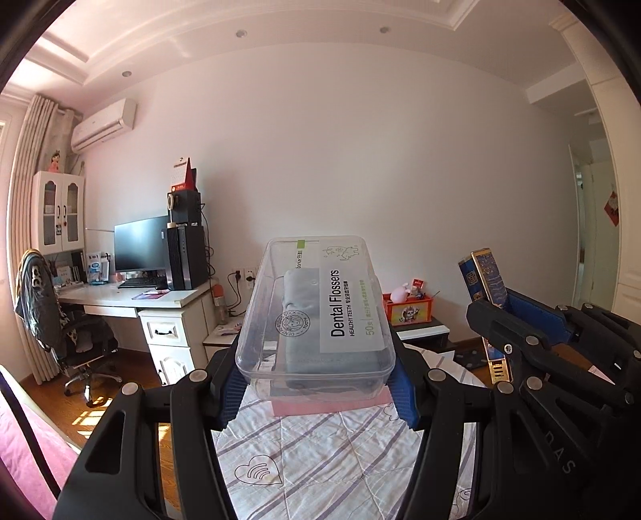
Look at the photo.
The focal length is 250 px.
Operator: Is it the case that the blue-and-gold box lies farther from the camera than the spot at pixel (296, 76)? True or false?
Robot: false
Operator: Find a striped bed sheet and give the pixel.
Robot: (320, 460)
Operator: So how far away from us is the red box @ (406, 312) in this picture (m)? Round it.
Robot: around 1.5 m
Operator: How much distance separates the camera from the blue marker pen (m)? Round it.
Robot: not in frame
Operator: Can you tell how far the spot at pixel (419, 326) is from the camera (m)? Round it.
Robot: around 1.4 m
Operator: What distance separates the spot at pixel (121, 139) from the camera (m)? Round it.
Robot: around 1.5 m
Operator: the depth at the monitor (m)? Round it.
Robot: around 1.4 m
